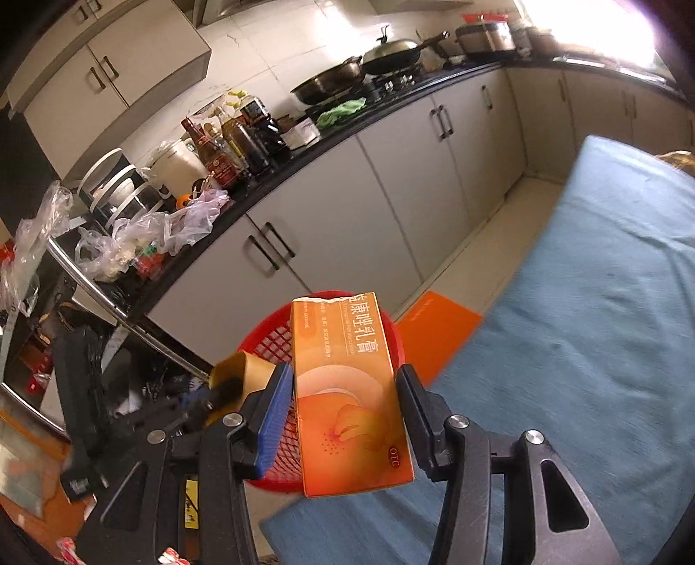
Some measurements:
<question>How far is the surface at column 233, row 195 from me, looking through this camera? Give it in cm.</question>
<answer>65.6 centimetres.</answer>
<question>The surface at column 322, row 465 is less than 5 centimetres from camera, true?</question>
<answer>No.</answer>
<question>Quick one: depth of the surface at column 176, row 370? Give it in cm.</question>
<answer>73.3 centimetres.</answer>
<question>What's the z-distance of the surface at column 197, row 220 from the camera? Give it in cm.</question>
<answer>54.8 centimetres.</answer>
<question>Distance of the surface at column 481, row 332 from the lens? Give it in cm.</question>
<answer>17.7 centimetres.</answer>
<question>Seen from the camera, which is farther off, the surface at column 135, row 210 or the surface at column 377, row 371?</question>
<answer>The surface at column 135, row 210.</answer>
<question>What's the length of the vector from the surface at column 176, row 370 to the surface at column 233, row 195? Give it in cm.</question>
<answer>57.8 centimetres.</answer>
